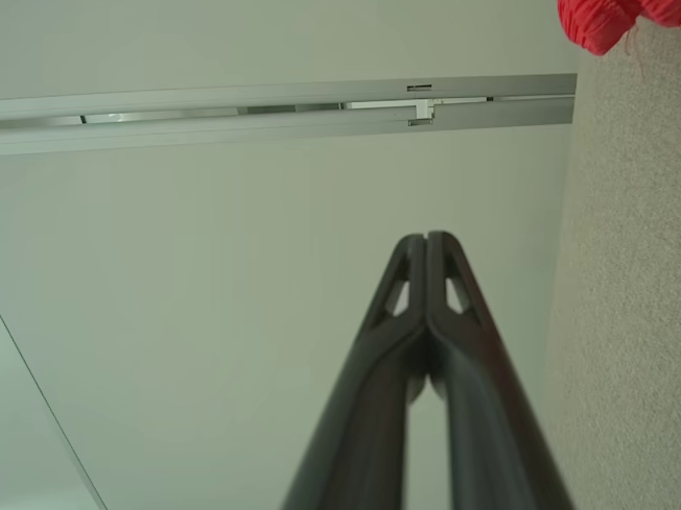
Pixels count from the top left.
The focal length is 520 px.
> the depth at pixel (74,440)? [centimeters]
103.3 centimeters
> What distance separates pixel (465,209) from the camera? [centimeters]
72.7 centimeters
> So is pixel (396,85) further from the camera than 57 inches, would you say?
no
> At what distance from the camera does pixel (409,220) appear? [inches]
29.4 inches
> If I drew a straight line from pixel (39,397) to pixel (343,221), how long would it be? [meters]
0.647 meters
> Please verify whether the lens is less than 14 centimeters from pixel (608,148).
no
